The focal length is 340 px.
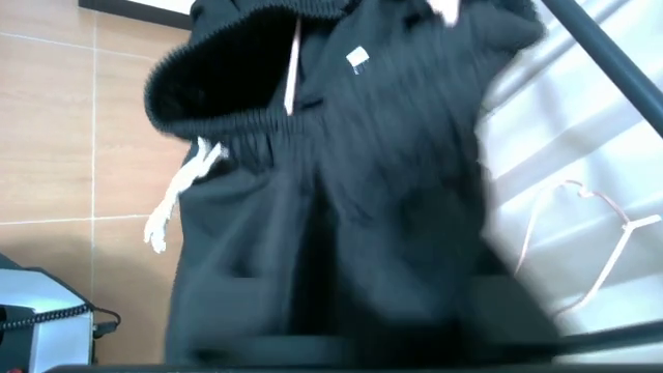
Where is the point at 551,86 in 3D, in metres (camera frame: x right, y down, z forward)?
(0.428, -0.195, 0.634)

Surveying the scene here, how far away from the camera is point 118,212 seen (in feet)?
3.75

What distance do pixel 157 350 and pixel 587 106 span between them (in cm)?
125.8

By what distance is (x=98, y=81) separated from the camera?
4.338 feet

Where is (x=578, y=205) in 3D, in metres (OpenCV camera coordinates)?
(0.465, 0.033, 0.614)

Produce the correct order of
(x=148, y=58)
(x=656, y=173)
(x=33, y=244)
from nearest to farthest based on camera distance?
(x=656, y=173)
(x=33, y=244)
(x=148, y=58)

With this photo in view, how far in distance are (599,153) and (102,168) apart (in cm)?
141.4

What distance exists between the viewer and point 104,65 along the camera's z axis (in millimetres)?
1368

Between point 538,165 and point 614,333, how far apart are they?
0.39m

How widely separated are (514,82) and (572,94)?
0.356 ft

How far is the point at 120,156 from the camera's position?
123.1 centimetres

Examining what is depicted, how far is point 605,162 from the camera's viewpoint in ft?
1.84

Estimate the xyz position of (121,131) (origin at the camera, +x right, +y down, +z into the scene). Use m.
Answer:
(-0.800, -0.219, 1.277)

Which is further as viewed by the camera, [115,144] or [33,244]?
[115,144]

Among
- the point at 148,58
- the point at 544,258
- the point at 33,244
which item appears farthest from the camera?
the point at 148,58

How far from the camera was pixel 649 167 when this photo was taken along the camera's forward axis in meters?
0.52

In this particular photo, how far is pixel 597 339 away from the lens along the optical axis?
36.1 centimetres

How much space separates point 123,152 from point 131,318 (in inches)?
23.63

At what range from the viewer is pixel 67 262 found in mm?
1003

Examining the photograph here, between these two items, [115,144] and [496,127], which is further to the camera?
[115,144]

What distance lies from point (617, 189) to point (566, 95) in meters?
0.19

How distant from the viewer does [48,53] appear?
126.8 centimetres

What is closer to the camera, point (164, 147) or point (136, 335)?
point (136, 335)
